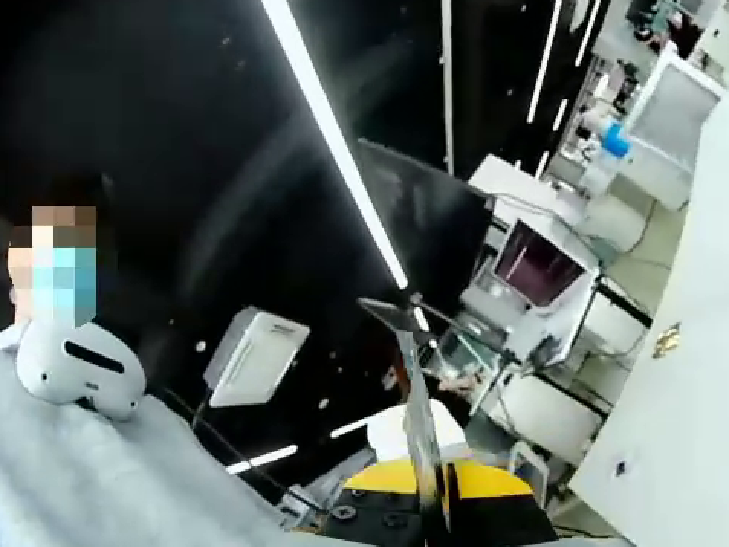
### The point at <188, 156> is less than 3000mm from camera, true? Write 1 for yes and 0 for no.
1

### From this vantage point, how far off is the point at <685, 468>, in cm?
15.9cm

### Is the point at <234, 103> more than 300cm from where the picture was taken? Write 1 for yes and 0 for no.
0

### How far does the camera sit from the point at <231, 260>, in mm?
2382mm

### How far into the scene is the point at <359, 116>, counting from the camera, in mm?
2616mm

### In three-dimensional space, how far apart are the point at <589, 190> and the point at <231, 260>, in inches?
140.9in

